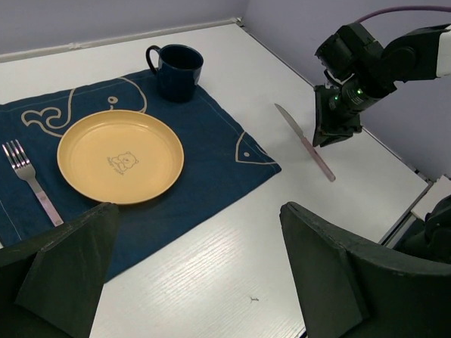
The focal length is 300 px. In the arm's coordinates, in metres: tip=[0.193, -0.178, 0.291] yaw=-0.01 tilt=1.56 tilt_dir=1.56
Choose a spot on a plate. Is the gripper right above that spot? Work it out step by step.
Plate: at (120, 156)
Where the gripper would land: (154, 324)
Error right in the image ≈ -0.085 m
Error up in the image ≈ 0.254 m
Image right, in the arm's axes = (cos(yaw), sin(yaw)) = (cos(-0.01), sin(-0.01)) = (1.000, -0.010)
Image up, in the arm's axes = (-sin(yaw), cos(yaw)) = (0.010, 1.000)
Move = error right · image right + error up · image up = -0.085 · (1.000, -0.010) + 0.254 · (0.010, 1.000) = (-0.082, 0.255) m
Target = tip + move = (0.193, -0.178) + (-0.082, 0.255) = (0.111, 0.077) m
Distance to move = √((-0.082)² + 0.255²) = 0.268 m
Lined up (within 0.02 m)? 0.268 ≥ 0.02, so no
